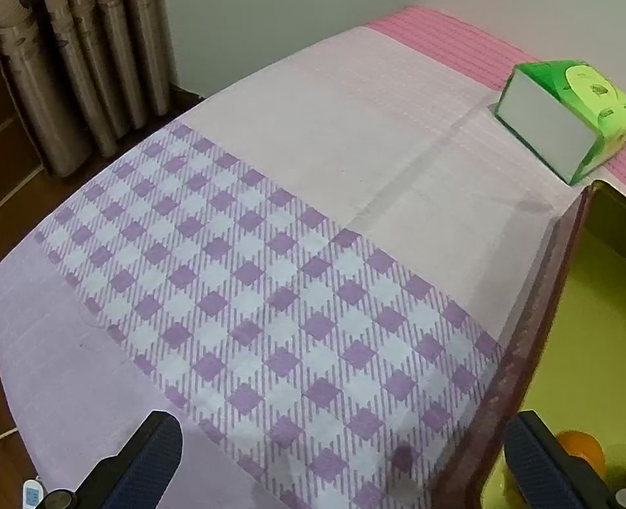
pixel of the table: column 281, row 171
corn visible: false
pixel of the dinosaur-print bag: can't see any dinosaur-print bag
